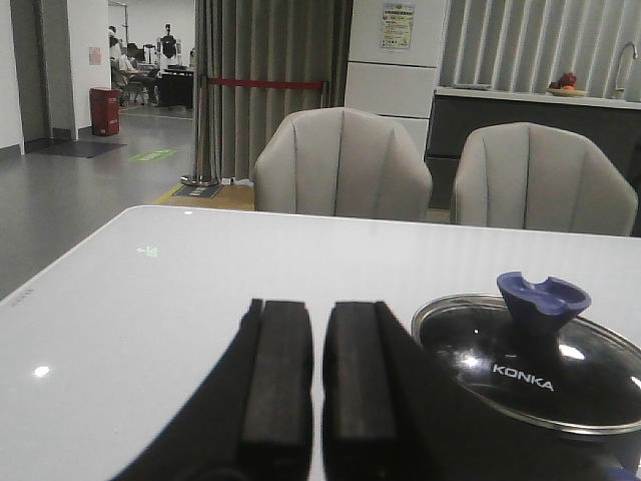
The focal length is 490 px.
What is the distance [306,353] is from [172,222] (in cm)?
76.8

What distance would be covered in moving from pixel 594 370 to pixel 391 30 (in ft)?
9.85

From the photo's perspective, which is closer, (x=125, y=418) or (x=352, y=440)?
(x=352, y=440)

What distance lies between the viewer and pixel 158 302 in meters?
0.57

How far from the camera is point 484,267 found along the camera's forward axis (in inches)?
29.46

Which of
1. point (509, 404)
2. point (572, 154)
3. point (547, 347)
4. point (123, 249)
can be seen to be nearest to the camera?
point (509, 404)

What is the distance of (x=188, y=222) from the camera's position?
83.2 cm

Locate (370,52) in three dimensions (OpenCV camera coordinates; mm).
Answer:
(307, -1042, 3103)

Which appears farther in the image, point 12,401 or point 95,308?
point 95,308

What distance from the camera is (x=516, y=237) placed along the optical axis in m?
0.89

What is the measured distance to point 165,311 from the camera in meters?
0.55

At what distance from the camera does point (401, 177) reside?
4.398 feet

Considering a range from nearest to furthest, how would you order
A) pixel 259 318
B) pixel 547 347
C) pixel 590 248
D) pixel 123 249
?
pixel 259 318 → pixel 547 347 → pixel 123 249 → pixel 590 248

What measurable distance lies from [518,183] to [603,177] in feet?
0.68

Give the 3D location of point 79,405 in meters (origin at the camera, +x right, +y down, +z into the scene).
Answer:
(-0.194, 0.150, 0.397)

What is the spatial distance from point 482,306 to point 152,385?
0.956ft

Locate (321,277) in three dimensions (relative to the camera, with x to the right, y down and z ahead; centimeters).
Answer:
(0.0, 8.0, 67.0)

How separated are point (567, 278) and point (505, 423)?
29.02 inches

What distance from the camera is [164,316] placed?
540mm

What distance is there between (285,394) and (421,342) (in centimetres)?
29.9

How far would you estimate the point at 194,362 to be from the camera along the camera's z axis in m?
0.46

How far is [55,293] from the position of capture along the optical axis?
570mm
